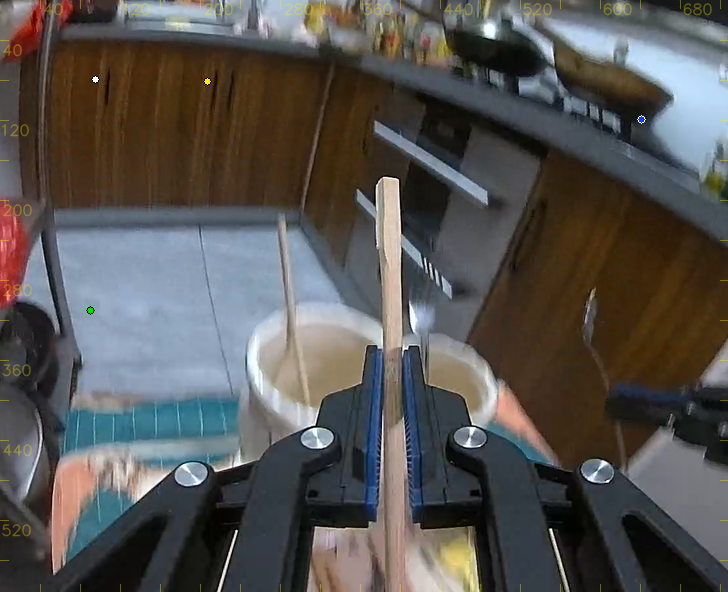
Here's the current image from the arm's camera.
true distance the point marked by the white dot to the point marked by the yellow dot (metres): 0.424
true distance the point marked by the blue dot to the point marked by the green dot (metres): 1.575
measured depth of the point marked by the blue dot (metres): 0.695
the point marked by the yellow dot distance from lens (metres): 1.209
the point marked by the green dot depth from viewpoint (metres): 1.038
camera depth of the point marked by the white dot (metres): 1.011
